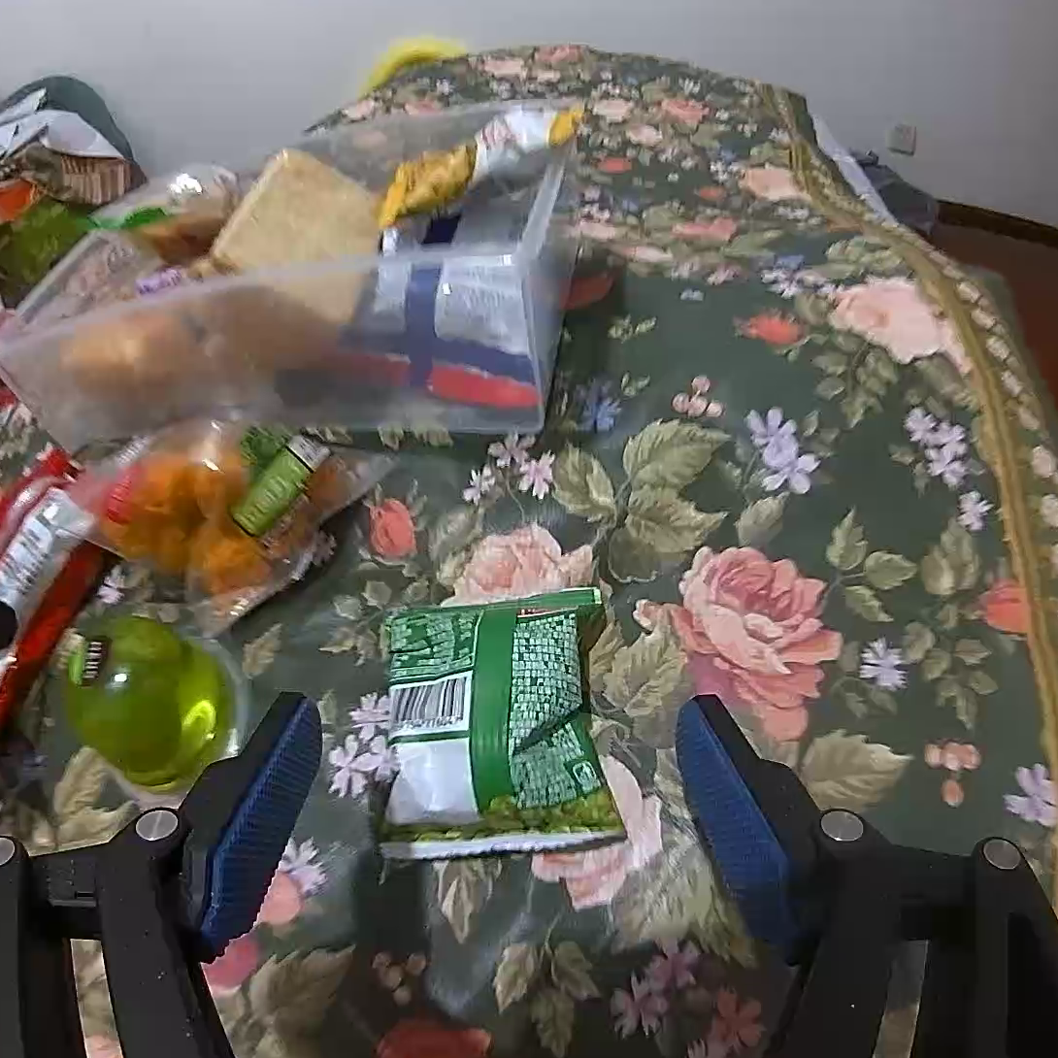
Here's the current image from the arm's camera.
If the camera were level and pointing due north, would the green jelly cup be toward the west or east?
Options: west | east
west
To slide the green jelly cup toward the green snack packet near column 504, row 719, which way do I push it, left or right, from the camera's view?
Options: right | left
right
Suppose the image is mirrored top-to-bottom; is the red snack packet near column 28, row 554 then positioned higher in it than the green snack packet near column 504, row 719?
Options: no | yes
no
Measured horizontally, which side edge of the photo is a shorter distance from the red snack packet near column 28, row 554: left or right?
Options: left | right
left
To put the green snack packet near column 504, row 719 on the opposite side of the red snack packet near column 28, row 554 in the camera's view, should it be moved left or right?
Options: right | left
left
